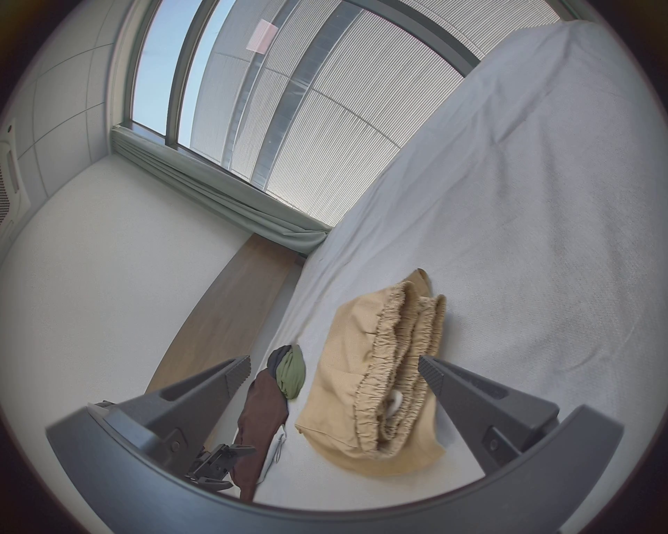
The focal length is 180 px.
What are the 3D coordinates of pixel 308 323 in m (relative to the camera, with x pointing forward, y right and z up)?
(0.571, -0.081, -0.183)

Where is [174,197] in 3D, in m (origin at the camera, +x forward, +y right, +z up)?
(1.135, -1.320, 0.578)

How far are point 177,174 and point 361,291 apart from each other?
5.232 ft

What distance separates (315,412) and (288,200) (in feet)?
3.992

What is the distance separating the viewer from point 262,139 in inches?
37.13

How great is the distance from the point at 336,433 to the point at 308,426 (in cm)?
7.6

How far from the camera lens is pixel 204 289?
949 millimetres

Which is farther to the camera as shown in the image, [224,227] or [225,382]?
[224,227]

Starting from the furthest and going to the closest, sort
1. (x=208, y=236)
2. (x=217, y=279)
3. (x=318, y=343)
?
(x=208, y=236) > (x=217, y=279) > (x=318, y=343)

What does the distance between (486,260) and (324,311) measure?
41.7 cm

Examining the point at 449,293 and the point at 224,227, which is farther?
the point at 224,227

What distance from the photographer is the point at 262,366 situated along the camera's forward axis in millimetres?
760

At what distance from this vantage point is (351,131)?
84.8 cm

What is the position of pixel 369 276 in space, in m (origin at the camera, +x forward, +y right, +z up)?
(0.381, 0.078, -0.018)

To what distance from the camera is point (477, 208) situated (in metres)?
0.196

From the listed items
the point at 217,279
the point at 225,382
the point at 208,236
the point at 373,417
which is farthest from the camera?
the point at 208,236

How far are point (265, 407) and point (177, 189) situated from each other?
1758 millimetres

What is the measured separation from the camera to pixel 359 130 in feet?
2.753

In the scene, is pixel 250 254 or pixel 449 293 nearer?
pixel 449 293

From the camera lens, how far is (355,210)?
89.3 cm

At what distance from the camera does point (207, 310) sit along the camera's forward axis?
882 millimetres

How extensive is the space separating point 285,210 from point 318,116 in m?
0.623

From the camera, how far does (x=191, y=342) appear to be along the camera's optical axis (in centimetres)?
74.5
